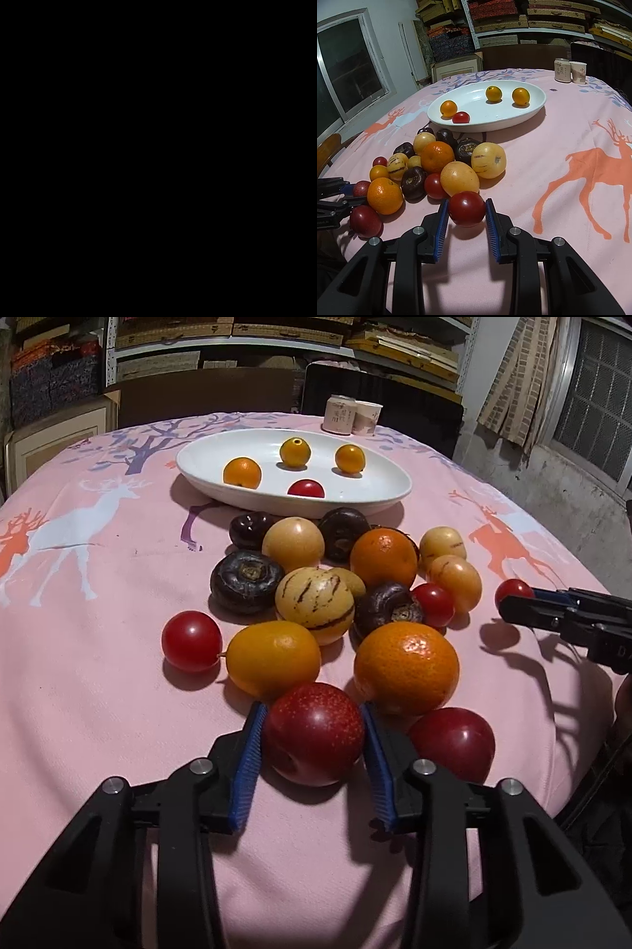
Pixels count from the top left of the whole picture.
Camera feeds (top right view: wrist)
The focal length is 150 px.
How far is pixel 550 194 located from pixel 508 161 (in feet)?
0.237

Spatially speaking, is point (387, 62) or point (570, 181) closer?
point (570, 181)

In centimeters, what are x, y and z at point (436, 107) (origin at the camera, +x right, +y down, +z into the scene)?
(-8.9, -12.0, 33.3)

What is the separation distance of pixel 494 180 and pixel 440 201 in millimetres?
67

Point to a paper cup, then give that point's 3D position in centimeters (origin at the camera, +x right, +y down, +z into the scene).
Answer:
(578, 72), at (38.1, -31.6, 37.8)

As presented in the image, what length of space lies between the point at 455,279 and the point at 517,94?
31.1 centimetres

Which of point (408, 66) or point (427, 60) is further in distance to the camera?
point (427, 60)

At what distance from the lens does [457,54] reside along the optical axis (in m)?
1.420

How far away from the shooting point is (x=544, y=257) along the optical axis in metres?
0.061

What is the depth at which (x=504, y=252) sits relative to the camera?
0.205ft

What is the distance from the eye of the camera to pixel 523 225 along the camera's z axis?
0.119 m

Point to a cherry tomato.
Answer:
(467, 212)

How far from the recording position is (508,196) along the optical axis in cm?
15.0

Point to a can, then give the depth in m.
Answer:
(562,70), 0.401 m

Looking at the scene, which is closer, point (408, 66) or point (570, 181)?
point (570, 181)

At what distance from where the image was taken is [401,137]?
0.315 m

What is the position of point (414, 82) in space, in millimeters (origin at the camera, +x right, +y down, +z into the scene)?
(-675, -866, 1451)

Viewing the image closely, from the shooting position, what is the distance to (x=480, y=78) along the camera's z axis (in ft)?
1.947

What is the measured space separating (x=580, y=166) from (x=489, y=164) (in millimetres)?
118

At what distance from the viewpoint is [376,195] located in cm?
13.5
